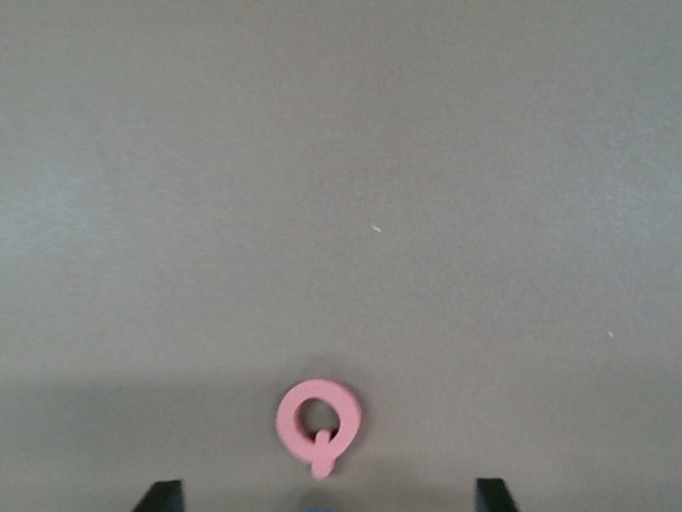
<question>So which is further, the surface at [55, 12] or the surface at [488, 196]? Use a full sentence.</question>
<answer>Of the surface at [55, 12] and the surface at [488, 196], the camera is farther from the surface at [55, 12].</answer>
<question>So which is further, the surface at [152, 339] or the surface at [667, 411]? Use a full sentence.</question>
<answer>Of the surface at [152, 339] and the surface at [667, 411], the camera is farther from the surface at [152, 339].</answer>
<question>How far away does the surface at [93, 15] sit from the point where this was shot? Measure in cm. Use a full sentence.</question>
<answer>The surface at [93, 15] is at a depth of 26.7 cm.</answer>
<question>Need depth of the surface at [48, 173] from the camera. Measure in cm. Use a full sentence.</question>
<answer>Along the camera's viewing axis, the surface at [48, 173] is 26.4 cm out.</answer>
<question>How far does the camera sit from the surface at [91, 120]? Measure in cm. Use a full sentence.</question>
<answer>From the viewpoint of this photo, the surface at [91, 120] is 26.3 cm away.</answer>
